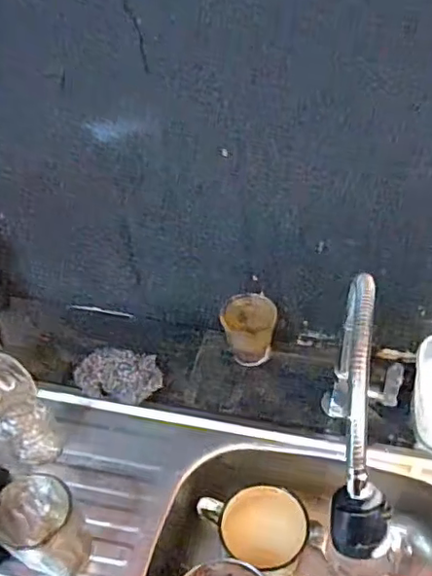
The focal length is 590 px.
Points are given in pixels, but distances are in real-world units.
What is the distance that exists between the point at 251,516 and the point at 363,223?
15.25 inches

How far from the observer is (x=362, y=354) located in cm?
44.3

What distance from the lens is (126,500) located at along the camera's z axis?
68.4cm

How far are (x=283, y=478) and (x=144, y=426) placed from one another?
0.627 ft

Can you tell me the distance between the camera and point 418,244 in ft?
2.416

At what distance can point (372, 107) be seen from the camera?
2.347 ft

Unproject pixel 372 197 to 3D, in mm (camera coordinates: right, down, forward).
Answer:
(194, -105, 741)

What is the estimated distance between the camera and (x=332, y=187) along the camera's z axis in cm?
74.9

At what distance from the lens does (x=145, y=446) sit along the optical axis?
2.420 ft

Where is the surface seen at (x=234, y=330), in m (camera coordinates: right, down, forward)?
(0.027, 0.061, 0.777)

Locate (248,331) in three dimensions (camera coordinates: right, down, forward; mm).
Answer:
(45, 62, 779)

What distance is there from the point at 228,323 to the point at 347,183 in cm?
22.7

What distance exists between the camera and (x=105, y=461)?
71.9 cm

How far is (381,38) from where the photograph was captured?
689 mm

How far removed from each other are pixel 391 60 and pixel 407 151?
0.096 m

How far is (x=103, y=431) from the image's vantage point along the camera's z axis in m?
0.750
